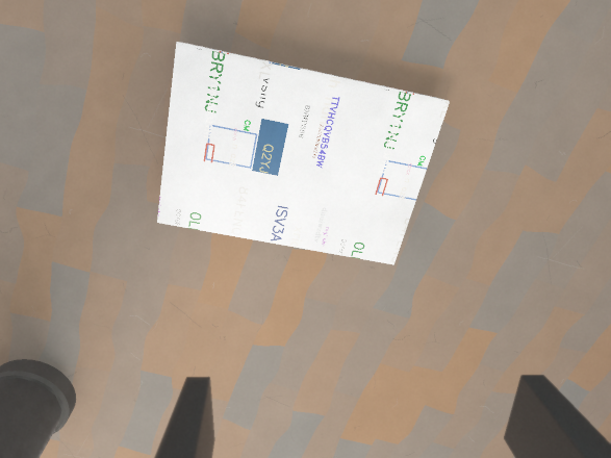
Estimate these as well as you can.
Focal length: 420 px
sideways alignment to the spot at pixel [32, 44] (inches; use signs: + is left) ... 8.0
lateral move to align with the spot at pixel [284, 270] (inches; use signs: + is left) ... 0.4
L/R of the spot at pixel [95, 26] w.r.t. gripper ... left
